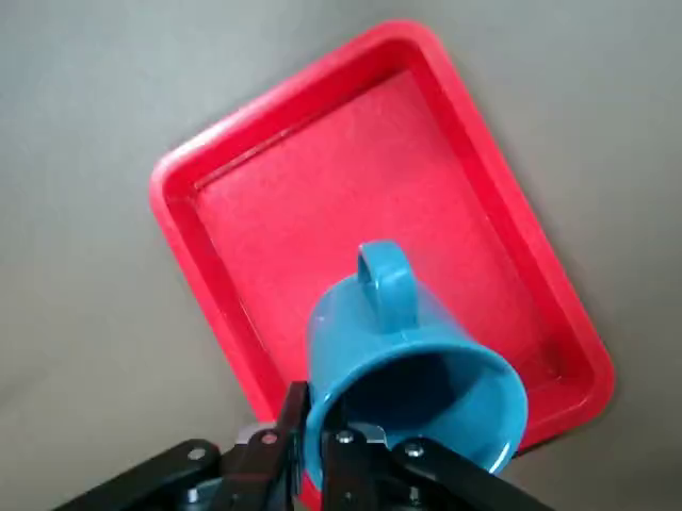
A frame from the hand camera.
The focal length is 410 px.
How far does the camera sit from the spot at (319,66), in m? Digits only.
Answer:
0.318
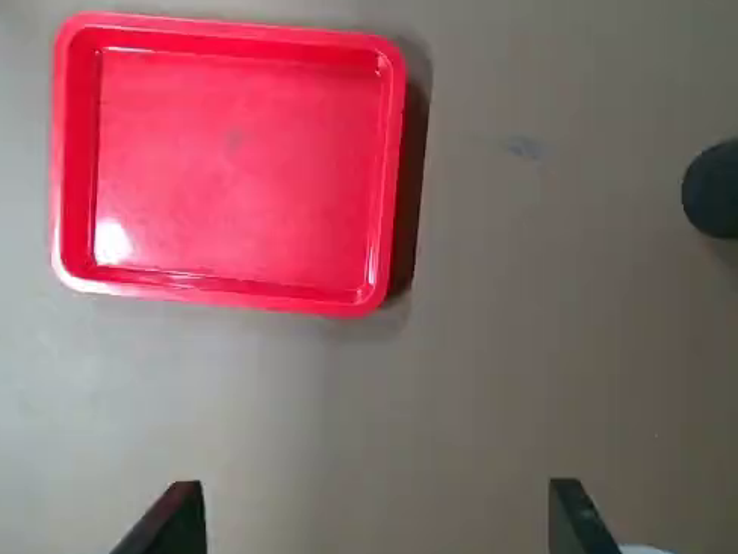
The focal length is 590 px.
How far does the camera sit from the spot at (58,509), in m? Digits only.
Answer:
0.650
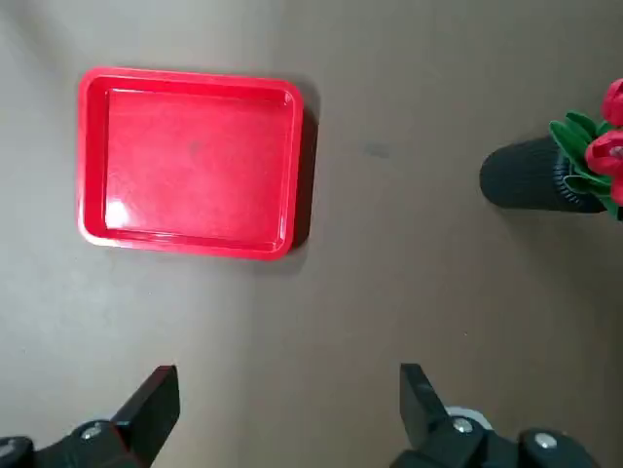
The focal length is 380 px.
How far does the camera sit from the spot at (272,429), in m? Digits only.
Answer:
0.627
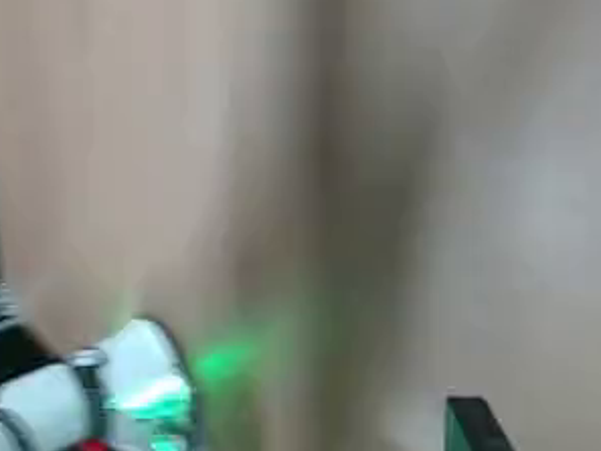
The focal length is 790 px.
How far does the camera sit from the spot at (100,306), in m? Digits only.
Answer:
1.253
